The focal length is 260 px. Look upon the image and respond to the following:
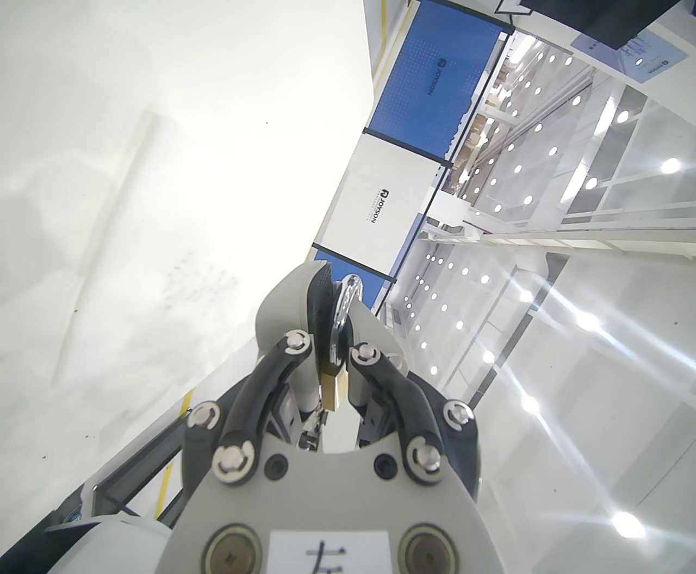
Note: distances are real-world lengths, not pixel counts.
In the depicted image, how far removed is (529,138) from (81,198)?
32.987 ft

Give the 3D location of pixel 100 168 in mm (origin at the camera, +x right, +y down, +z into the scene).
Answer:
(-131, -65, 134)

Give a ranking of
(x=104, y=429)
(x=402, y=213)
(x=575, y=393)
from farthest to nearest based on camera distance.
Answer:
(x=575, y=393) → (x=402, y=213) → (x=104, y=429)

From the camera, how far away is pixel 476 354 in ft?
24.708

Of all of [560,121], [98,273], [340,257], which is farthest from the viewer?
[560,121]

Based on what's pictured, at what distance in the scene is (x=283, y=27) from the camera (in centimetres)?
20.9

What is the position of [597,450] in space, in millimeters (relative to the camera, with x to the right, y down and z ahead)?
(5054, 3199, 4573)

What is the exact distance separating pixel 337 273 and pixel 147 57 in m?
3.262

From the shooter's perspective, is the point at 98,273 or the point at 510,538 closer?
the point at 98,273

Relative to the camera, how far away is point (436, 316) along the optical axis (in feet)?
30.492

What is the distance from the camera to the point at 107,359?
0.204 metres

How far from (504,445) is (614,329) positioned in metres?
3.667

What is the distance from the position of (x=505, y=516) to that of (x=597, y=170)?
8287mm

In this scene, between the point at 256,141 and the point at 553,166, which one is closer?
the point at 256,141

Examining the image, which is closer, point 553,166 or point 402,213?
point 402,213

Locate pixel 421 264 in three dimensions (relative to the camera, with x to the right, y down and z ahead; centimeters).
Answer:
(314.7, -84.0, 983.8)

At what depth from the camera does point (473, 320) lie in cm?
788.1

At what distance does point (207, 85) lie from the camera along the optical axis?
17.2 centimetres

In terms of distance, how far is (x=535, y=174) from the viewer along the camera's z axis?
22.326 ft

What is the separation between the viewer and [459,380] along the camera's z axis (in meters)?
7.865

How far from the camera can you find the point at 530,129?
718.5cm

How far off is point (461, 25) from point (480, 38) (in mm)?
244

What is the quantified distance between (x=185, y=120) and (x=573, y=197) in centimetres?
838.0
